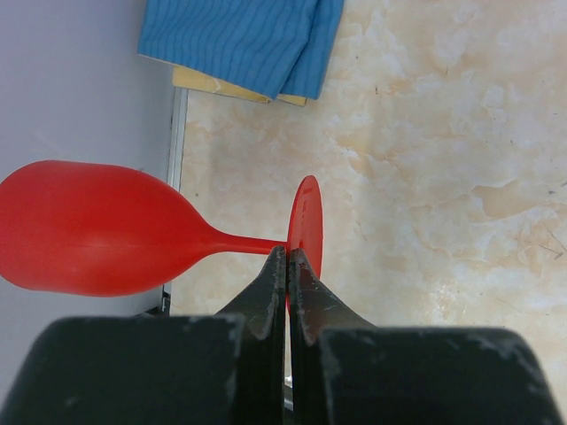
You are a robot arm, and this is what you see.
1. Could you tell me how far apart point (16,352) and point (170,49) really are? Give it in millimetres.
Best guess: 350 millimetres.
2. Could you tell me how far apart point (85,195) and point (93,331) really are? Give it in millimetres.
Best guess: 169 millimetres.
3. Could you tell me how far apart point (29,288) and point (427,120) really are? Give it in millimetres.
Best guess: 297 millimetres.
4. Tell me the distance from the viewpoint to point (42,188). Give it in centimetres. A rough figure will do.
That's 18 centimetres.
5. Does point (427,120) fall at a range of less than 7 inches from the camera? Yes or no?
no
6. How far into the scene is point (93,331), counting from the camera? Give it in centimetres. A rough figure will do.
The depth is 3 centimetres.
